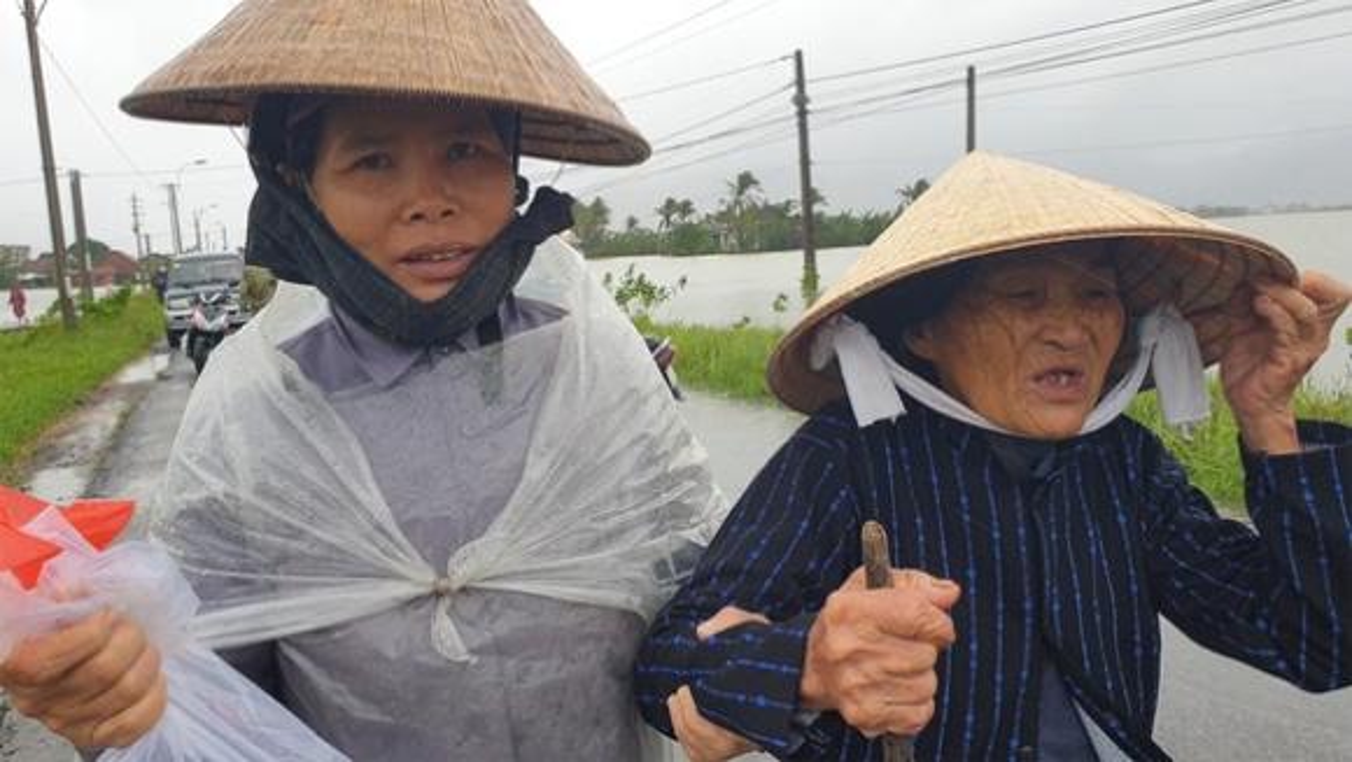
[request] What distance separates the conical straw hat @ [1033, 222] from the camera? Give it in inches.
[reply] I'd say 48.6 in.
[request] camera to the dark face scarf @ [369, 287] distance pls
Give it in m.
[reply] It's about 1.228 m away.
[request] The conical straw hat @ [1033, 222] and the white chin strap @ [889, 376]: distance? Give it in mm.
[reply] Close to 165 mm.
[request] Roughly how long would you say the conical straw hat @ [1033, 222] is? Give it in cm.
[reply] 40.4 cm.
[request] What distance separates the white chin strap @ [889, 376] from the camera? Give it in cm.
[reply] It's 127.5 cm away.
